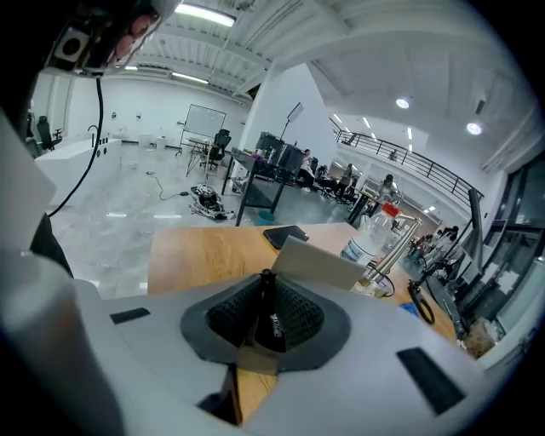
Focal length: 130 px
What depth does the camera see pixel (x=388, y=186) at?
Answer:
Estimated at 225 centimeters.
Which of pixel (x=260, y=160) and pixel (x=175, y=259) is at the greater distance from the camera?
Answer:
That would be pixel (x=260, y=160).
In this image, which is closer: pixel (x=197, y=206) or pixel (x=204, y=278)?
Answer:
Pixel (x=204, y=278) is closer.
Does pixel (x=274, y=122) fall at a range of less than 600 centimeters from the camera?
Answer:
Yes.
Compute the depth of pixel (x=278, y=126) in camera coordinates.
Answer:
About 261 centimeters from the camera.
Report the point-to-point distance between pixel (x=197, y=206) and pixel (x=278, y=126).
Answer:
Estimated: 243 centimeters.
